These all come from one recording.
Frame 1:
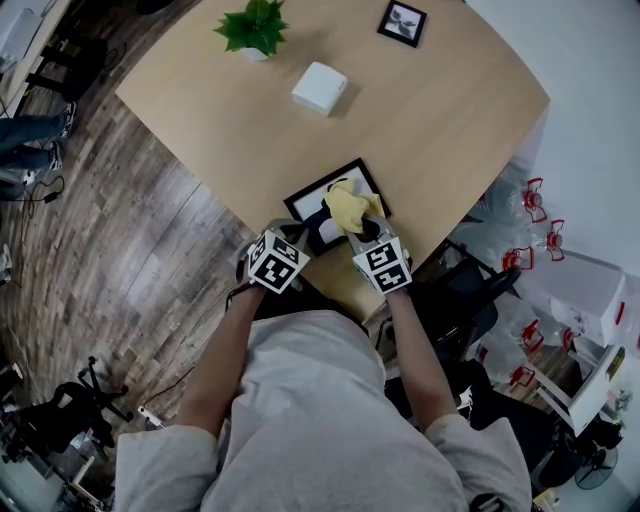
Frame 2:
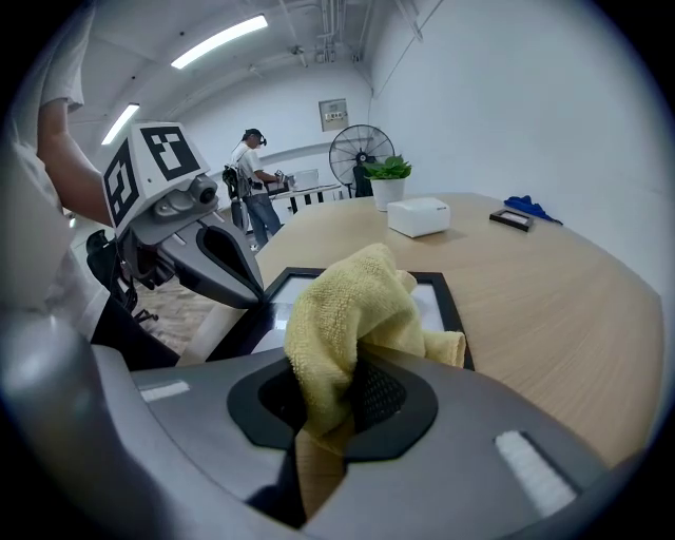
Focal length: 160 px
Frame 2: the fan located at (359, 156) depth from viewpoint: 1.8 metres
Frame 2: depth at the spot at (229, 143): 2.2 metres
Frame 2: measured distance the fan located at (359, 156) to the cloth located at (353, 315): 2.2 metres
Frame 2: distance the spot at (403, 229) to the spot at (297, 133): 3.0 metres
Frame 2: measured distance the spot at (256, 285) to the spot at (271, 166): 3.2 metres
